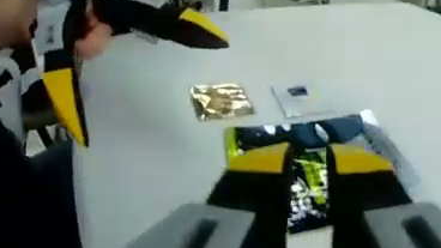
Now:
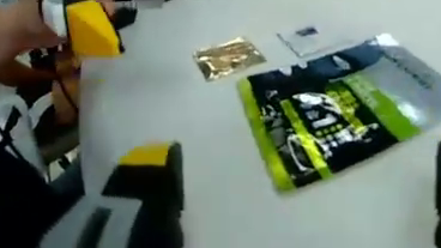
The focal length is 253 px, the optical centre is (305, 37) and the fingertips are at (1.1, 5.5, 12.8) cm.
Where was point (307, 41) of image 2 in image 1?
[296, 102]
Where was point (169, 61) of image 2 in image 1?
[166, 91]
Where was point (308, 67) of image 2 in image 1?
[291, 131]
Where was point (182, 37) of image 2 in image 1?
[182, 67]
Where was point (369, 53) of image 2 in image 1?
[349, 128]
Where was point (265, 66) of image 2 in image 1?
[253, 119]
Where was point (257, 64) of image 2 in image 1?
[246, 115]
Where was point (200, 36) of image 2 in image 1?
[199, 71]
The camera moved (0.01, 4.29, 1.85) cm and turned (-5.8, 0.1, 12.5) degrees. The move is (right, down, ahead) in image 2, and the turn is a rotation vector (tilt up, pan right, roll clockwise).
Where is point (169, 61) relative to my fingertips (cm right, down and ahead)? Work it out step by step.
Match in image 1: (166, 91)
Lens distortion: too large to triangulate
Depth ≈ 25.2 cm
Right of the camera ≈ -15.2 cm
Down from the camera ≈ 2.7 cm
From the fingertips = (right, down, depth) - fingertips = (-15.2, 2.7, 25.2) - (1.1, 5.5, 12.8) = (-16.3, -2.8, 12.4) cm
Is that point where the fingertips would close? no
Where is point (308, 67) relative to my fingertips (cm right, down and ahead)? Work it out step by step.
Match in image 1: (291, 131)
Lens distortion: too large to triangulate
Depth ≈ 23.1 cm
Right of the camera = (x - centre x) · depth / focal length = (308 - 305) · 23.1 / 253 = 0.3 cm
Down from the camera = (y - centre y) · depth / focal length = (67 - 37) · 23.1 / 253 = 2.7 cm
From the fingertips = (right, down, depth) - fingertips = (0.3, 2.7, 23.1) - (1.1, 5.5, 12.8) = (-0.8, -2.8, 10.3) cm
Is that point where the fingertips would close? no
